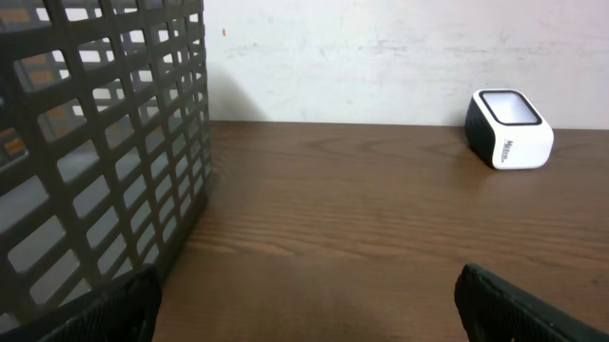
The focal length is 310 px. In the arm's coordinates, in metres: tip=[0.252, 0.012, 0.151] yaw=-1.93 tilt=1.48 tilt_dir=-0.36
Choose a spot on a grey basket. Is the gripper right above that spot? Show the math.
Grey basket: at (106, 142)
Going straight down, the gripper lands: below the image
Error right in the image: about -0.115 m
Error up in the image: about 0.095 m
Image right, in the arm's axes = (cos(yaw), sin(yaw)) = (cos(-1.93), sin(-1.93)) = (-0.352, -0.936)
Image up, in the arm's axes = (-sin(yaw), cos(yaw)) = (0.936, -0.352)
Move = error right * image right + error up * image up = -0.115 * (-0.352, -0.936) + 0.095 * (0.936, -0.352) = (0.129, 0.074) m
Target = tip + move = (0.252, 0.012) + (0.129, 0.074) = (0.381, 0.086) m
Distance to move = sqrt(0.129^2 + 0.074^2) = 0.149 m
Lined up (within 0.02 m)? 0.149 >= 0.02, so no
